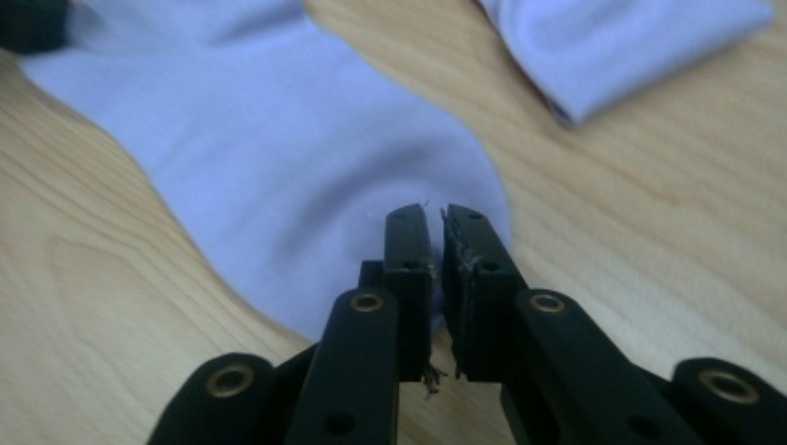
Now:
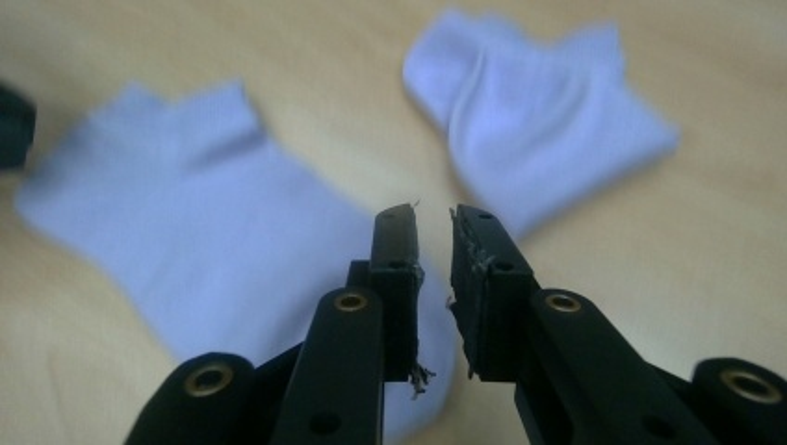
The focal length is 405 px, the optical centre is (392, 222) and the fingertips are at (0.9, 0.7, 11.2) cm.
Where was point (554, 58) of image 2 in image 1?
out of view
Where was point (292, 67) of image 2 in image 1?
out of view
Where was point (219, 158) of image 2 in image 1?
[250, 34]
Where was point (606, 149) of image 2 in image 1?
[681, 27]
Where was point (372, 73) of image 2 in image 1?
out of view
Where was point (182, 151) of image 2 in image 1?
[210, 25]
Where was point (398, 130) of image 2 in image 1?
[442, 13]
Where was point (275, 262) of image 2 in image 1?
[305, 150]
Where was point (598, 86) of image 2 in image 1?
out of view
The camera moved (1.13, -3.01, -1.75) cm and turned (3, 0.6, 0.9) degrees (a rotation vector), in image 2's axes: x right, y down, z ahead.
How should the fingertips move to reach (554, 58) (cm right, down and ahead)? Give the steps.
Same point in image 1: out of view, so can't triangulate
Depth by eye ≈ 17.0 cm
Right of the camera = (x - centre x) * depth / focal length = (554 - 392) * 17.0 / 405 = 6.8 cm
Down from the camera = (y - centre y) * depth / focal length = (58 - 222) * 17.0 / 405 = -6.9 cm
From the fingertips = (right, down, depth) - fingertips = (6.8, -6.9, 17.0) - (0.9, 0.7, 11.2) = (5.9, -7.6, 5.8) cm
Would the fingertips close on that exact spot? no
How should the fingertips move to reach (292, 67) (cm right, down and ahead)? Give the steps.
Same point in image 1: out of view, so can't triangulate
Depth by eye ≈ 19.6 cm
Right of the camera = (x - centre x) * depth / focal length = (292 - 392) * 19.6 / 405 = -4.8 cm
Down from the camera = (y - centre y) * depth / focal length = (67 - 222) * 19.6 / 405 = -7.5 cm
From the fingertips = (right, down, depth) - fingertips = (-4.8, -7.5, 19.6) - (0.9, 0.7, 11.2) = (-5.7, -8.2, 8.4) cm
Would the fingertips close on that exact spot? no
